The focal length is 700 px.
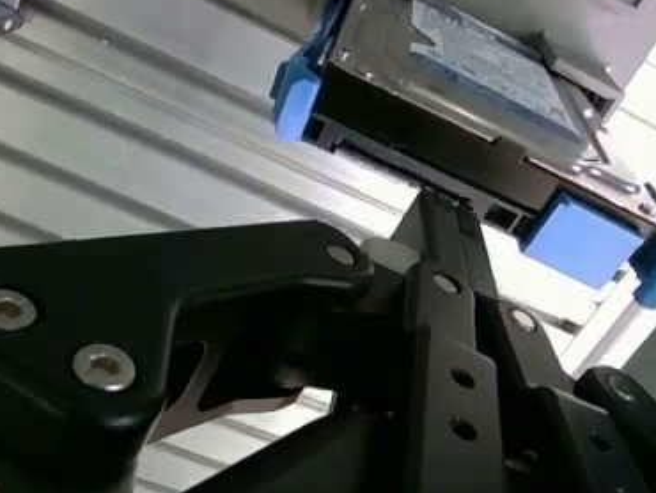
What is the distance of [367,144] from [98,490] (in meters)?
0.12

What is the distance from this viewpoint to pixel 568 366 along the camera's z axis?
39.6 cm

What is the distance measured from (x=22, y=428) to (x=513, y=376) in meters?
0.07

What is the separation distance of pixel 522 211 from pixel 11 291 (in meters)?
0.14

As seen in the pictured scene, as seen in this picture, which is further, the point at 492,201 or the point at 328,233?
the point at 492,201

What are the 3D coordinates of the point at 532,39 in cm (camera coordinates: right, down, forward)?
(8.9, -9.0, 30.3)

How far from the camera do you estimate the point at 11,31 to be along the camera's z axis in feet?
1.07

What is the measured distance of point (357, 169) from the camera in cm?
35.2

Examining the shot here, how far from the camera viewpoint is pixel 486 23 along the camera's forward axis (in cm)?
29.5

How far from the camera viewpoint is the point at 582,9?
0.966 ft

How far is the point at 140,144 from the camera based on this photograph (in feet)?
1.17

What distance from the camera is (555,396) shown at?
0.10 metres

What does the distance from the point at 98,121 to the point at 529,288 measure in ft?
0.78

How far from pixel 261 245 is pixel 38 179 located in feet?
0.99

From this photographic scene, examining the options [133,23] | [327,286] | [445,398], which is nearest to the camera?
[445,398]

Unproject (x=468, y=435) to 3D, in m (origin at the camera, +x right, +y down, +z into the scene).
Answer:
(0.017, 0.023, 0.084)

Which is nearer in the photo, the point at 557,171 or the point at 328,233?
the point at 328,233

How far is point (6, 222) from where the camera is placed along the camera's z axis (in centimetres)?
38.9

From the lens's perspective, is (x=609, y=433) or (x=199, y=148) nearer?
(x=609, y=433)

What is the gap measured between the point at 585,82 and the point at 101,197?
244 mm

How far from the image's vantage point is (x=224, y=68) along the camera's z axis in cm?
33.4

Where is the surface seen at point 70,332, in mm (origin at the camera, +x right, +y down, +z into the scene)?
(-28, 9, 78)

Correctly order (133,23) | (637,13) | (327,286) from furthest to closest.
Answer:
(133,23)
(637,13)
(327,286)
